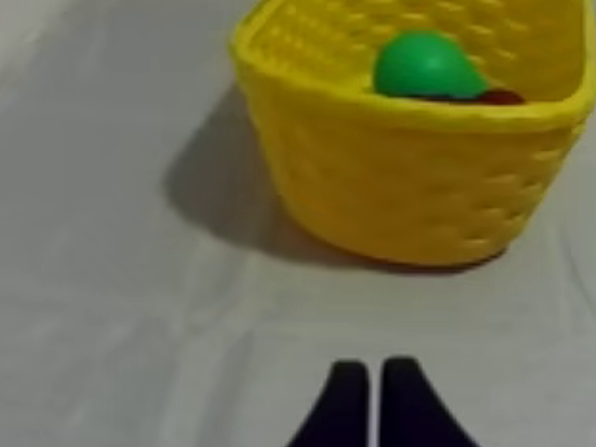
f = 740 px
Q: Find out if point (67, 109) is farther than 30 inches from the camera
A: No.
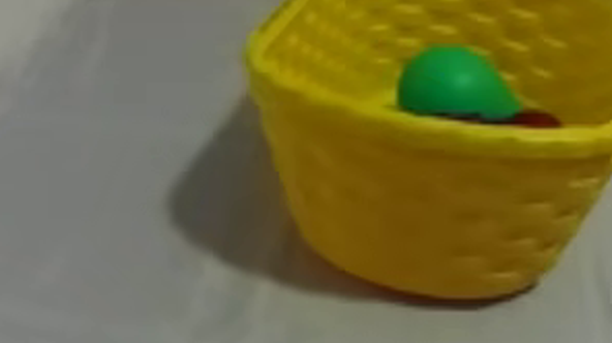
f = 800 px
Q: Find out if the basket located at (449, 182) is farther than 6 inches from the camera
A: Yes.
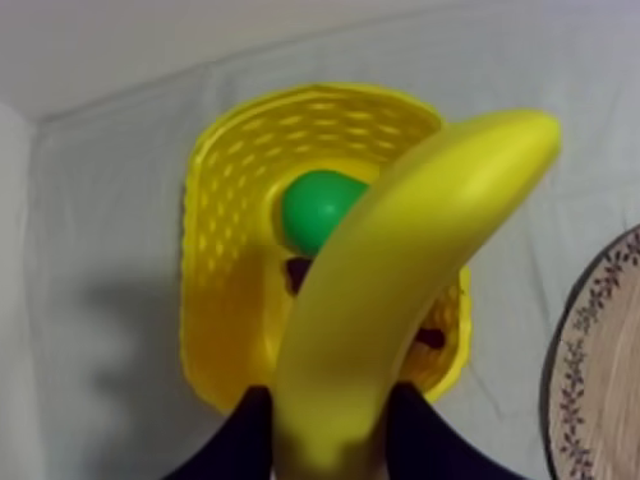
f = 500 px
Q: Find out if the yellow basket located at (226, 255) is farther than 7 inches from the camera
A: Yes.
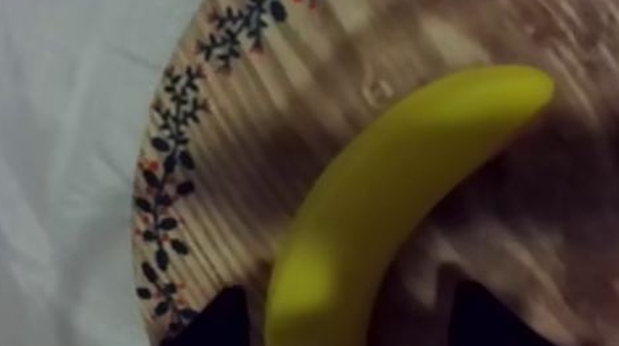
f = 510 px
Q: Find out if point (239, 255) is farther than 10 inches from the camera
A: No.
